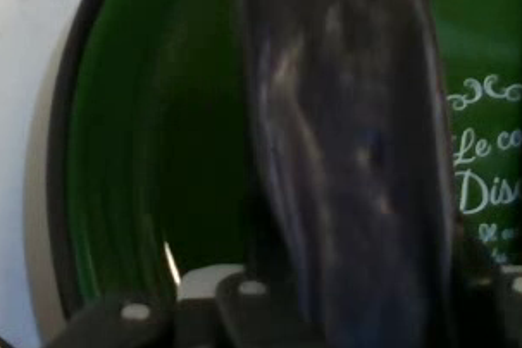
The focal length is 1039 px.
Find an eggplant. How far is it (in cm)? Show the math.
Location: (350, 162)
Edge pixels: (255, 160), (448, 137)
Apparent size = sqrt((448 - 255)**2 + (160 - 137)**2) = 194 px
True size ~ 3.1 cm
Distance = focal length * true size / apparent size = 1039 * 3.1 / 194 = 16.6 cm
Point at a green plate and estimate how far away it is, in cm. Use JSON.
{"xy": [144, 110], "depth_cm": 25.6}
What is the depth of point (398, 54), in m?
0.167
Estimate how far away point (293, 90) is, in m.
0.165
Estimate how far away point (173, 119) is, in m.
0.261
